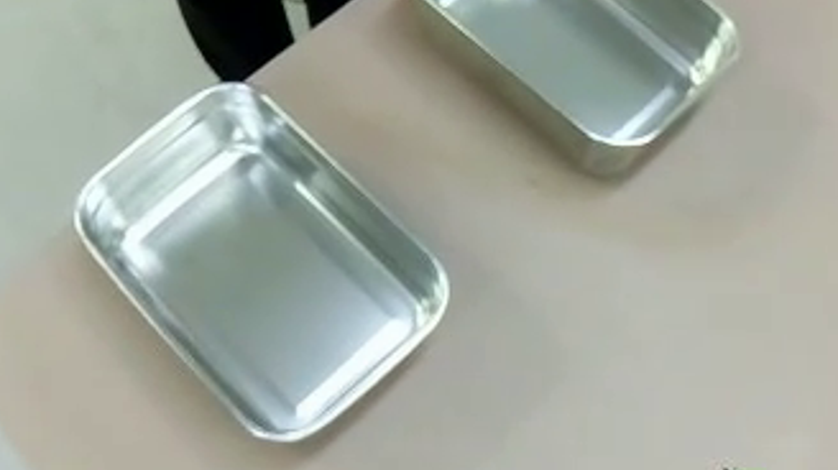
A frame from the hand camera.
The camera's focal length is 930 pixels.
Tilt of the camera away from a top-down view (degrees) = 23
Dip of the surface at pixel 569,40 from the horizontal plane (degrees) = 1
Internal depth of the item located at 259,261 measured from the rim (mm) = 52
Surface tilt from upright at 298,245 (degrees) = 89
